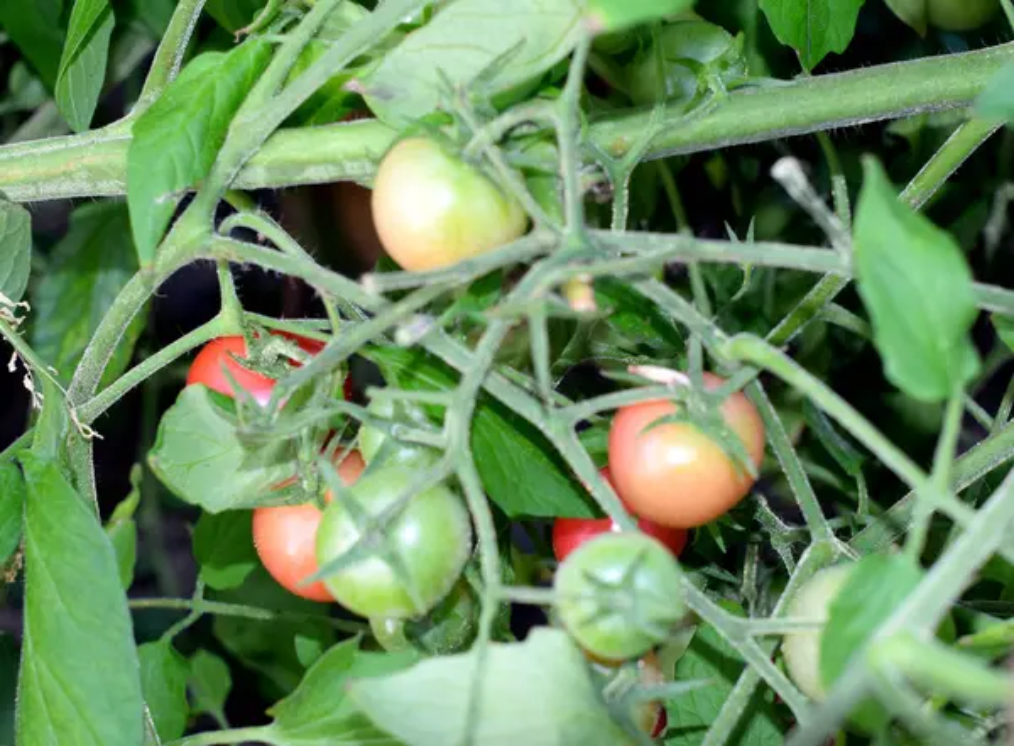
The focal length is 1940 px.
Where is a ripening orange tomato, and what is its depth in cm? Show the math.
Location: (681, 460)
Edge pixels: (612, 471), (763, 449)
Apparent size = sqrt((763 - 612)^2 + (471 - 449)^2) = 153 px
Real size: about 3.4 cm
Distance = focal length * real size / apparent size = 1940 * 3.4 / 153 = 43.1 cm
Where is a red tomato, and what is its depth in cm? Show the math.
Location: (244, 376)
Edge pixels: (190, 369), (350, 378)
Apparent size = sqrt((350 - 190)^2 + (378 - 369)^2) = 160 px
Real size: about 4.1 cm
Distance = focal length * real size / apparent size = 1940 * 4.1 / 160 = 49.7 cm
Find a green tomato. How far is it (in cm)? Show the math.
Location: (812, 640)
Edge pixels: (786, 662), (854, 565)
Apparent size = sqrt((854 - 786)^2 + (662 - 565)^2) = 118 px
Real size: about 2.5 cm
Distance = focal length * real size / apparent size = 1940 * 2.5 / 118 = 41.1 cm
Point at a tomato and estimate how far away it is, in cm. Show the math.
Location: (438, 207)
Edge pixels: (374, 181), (516, 237)
Apparent size = sqrt((516 - 374)^2 + (237 - 181)^2) = 153 px
Real size: about 3.2 cm
Distance = focal length * real size / apparent size = 1940 * 3.2 / 153 = 40.6 cm
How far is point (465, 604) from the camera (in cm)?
47.9
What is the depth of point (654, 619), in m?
0.382
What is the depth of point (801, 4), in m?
0.524
